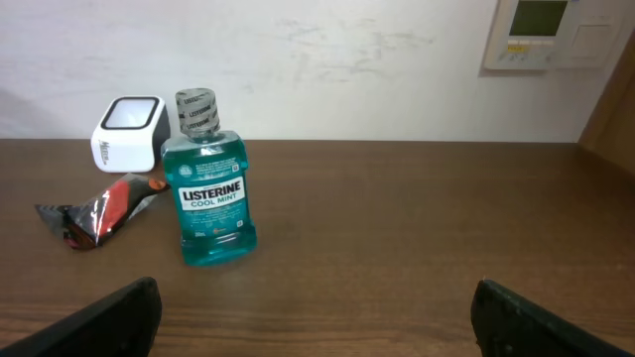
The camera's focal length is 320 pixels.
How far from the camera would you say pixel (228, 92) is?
Its depth is about 58.2 centimeters.
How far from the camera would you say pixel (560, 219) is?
Its depth is about 41.2 centimeters.
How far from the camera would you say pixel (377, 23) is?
Its depth is about 53.2 centimeters.
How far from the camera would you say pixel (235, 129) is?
Its depth is about 61.7 centimeters.
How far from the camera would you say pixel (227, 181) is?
Its depth is about 29.4 centimeters.
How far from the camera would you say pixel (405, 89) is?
Its depth is about 58.9 centimeters.
